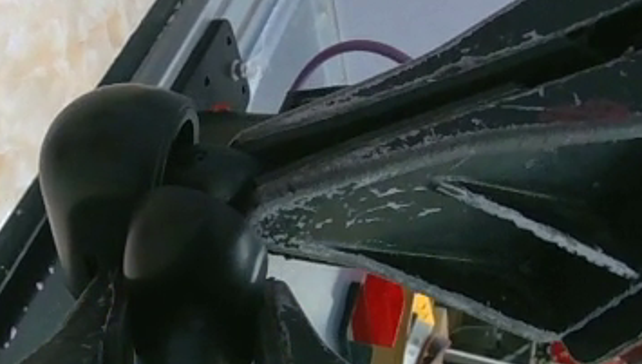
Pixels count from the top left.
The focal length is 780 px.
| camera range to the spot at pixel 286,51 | 62 centimeters |
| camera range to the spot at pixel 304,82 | 67 centimeters |
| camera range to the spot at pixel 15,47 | 31 centimeters |
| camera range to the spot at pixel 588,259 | 16 centimeters |
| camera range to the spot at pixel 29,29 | 32 centimeters |
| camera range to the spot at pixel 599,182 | 16 centimeters |
